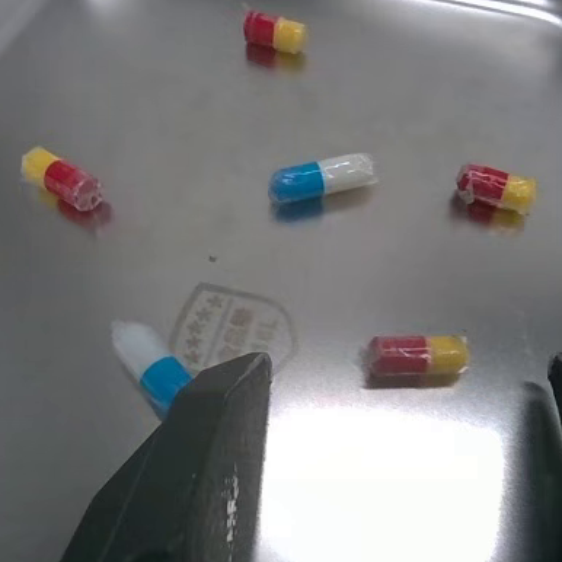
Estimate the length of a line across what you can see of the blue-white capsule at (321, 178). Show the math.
Real size ≈ 2.4 cm
Opposite edges: (269, 190), (373, 168)
Size in pixels = √((373 − 269)² + (190 − 168)²) = 106 px
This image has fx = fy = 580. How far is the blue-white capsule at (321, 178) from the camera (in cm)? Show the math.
Distance from the camera = focal length × real size ÷ size in pixels = 580 × 2.4 ÷ 106 = 13.1 cm
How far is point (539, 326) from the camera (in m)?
0.12
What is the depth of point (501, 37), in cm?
16.6
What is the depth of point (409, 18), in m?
0.17
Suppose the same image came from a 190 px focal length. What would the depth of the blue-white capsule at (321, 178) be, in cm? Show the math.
Distance from the camera = focal length × real size ÷ size in pixels = 190 × 2.4 ÷ 106 = 4.3 cm
